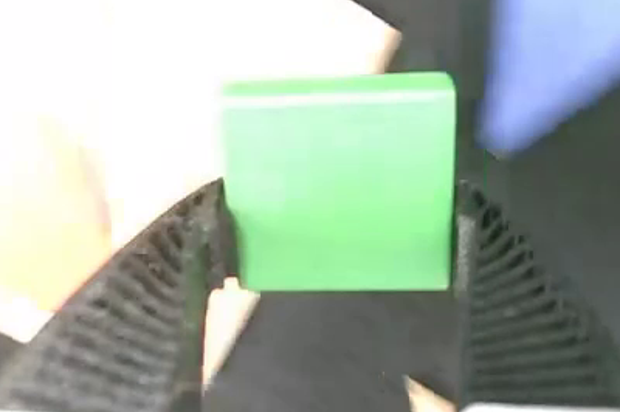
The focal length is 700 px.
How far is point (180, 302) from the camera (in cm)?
9.7
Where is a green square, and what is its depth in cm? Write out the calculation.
Pixel: (338, 172)
Endpoints: (225, 183), (453, 181)
Size in pixels = √((453 − 225)² + (183 − 181)²) = 228 px
Physical size ≈ 4.0 cm
Depth = focal length × physical size / size in pixels = 700 × 4.0 / 228 = 12.3 cm
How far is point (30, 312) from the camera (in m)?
0.193
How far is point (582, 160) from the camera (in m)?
0.188
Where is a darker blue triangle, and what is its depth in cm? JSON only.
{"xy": [583, 31], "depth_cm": 17.3}
